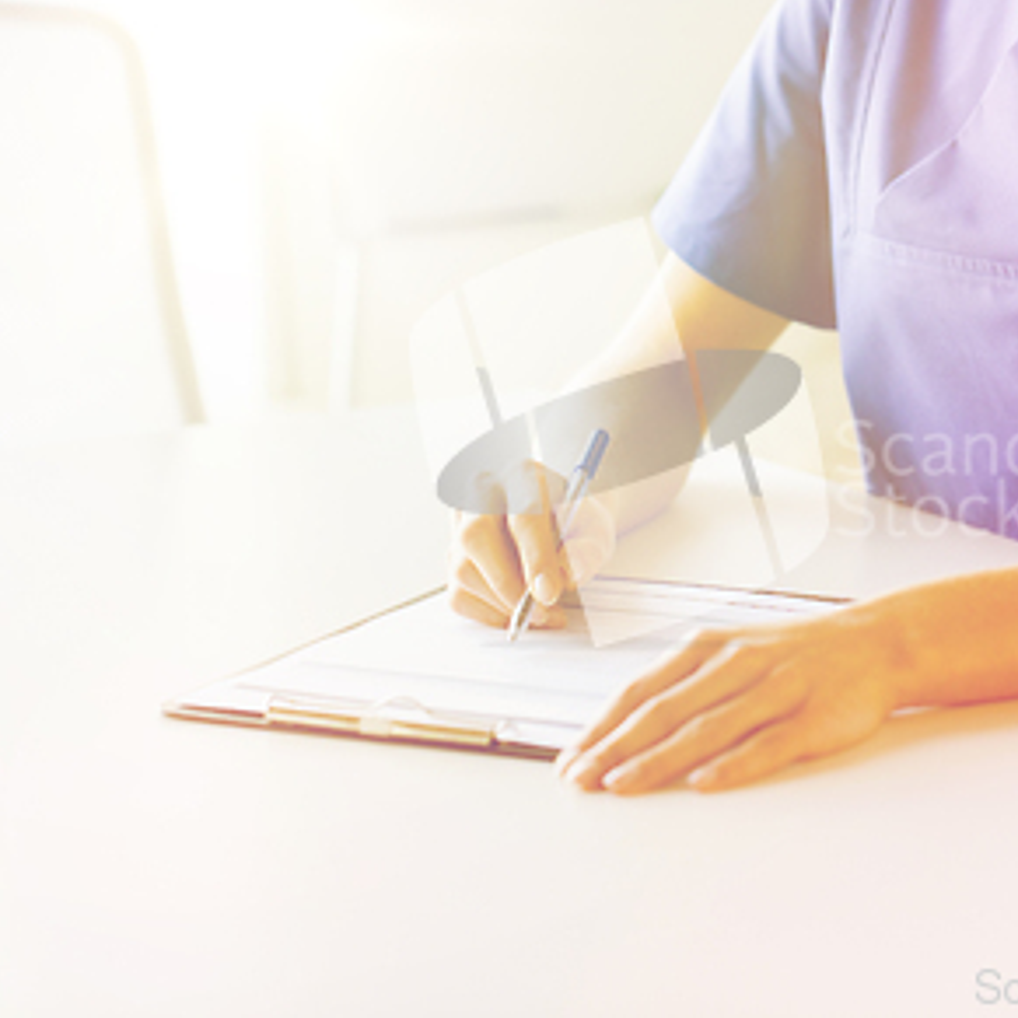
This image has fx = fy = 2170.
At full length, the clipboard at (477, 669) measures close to 0.300 m.
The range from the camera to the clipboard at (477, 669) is 0.967 m.
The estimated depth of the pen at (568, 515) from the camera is 1.087 m.
